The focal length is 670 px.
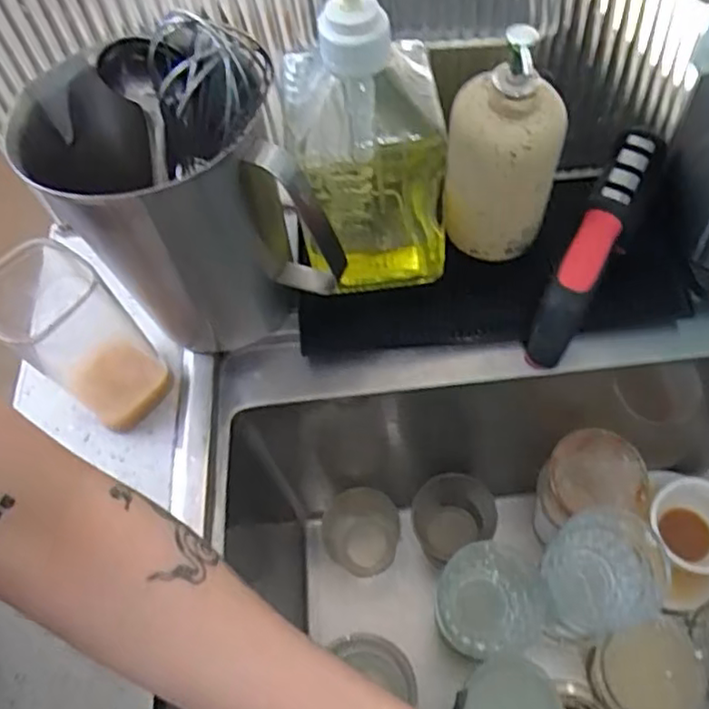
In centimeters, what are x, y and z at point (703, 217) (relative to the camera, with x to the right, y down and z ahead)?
(27.0, -10.6, 48.6)

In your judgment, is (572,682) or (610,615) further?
(572,682)

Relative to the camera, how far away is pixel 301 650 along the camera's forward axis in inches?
13.20

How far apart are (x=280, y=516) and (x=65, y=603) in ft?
1.372

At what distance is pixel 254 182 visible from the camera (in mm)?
413

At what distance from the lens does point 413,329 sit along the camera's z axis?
1.702 feet

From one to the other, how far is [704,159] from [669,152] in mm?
41

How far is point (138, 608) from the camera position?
316mm

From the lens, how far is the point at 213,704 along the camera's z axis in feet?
1.077

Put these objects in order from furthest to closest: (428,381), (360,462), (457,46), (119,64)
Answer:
1. (360,462)
2. (428,381)
3. (457,46)
4. (119,64)

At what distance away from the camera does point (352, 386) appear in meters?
0.510

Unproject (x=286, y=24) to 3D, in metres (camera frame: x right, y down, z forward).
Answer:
(-0.045, -0.225, 0.453)

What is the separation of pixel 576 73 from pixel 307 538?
542mm

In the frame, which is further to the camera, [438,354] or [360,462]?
[360,462]

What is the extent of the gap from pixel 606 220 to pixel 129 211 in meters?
0.320

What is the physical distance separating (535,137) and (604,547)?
331 millimetres

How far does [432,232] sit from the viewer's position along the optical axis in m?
0.489

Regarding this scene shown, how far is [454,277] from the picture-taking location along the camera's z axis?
52.9cm

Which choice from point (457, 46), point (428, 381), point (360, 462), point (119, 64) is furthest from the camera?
point (360, 462)

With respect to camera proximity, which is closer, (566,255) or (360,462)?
(566,255)

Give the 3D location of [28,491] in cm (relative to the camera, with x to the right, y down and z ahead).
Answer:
(-13.3, 5.6, 29.5)

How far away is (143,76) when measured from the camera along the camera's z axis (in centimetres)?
40.9

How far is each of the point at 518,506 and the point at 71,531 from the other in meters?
0.536
